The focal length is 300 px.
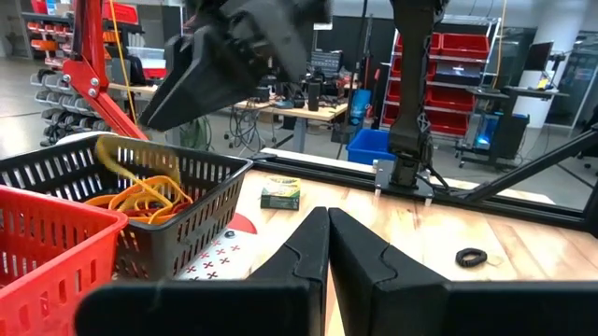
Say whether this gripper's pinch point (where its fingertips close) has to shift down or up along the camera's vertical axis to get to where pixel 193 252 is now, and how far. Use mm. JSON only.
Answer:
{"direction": "down", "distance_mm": 34}

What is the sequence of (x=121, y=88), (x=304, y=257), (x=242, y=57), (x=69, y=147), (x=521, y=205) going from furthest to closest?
(x=121, y=88) → (x=521, y=205) → (x=69, y=147) → (x=242, y=57) → (x=304, y=257)

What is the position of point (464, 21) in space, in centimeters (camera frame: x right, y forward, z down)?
(216.0, 396.0, -197.1)

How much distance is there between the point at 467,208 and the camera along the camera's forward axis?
2.095ft

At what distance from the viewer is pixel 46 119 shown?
8.959ft

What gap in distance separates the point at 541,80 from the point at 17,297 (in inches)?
171.46

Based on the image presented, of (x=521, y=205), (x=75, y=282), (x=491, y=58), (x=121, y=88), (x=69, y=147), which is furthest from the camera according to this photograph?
(x=491, y=58)

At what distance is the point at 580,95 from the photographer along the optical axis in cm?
393.9

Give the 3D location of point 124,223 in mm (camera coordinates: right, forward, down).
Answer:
(-84, 142, 25)

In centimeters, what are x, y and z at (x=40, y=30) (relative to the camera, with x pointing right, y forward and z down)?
(-231.2, 265.5, -124.6)

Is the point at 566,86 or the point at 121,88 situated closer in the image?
the point at 121,88

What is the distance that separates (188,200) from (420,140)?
504mm

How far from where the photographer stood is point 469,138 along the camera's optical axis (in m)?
3.726

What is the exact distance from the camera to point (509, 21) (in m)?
3.974

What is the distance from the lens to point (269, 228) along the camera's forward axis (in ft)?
1.669

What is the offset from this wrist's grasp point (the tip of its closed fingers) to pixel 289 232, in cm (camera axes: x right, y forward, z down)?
(-3.0, 38.9, 8.3)

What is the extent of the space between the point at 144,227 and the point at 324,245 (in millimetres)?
111

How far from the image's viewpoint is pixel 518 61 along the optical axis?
365.9 centimetres

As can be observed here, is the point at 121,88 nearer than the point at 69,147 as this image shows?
No

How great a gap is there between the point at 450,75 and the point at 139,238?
426.3 centimetres

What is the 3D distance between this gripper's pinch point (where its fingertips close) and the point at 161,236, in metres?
0.093

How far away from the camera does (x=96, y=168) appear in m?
0.265

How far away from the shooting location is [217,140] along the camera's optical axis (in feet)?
11.431

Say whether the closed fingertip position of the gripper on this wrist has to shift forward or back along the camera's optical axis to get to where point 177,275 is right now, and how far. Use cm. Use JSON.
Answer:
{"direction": "forward", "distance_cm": 7.6}

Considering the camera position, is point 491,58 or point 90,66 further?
point 491,58

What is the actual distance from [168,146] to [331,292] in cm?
26.0

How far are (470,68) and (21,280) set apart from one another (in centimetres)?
434.2
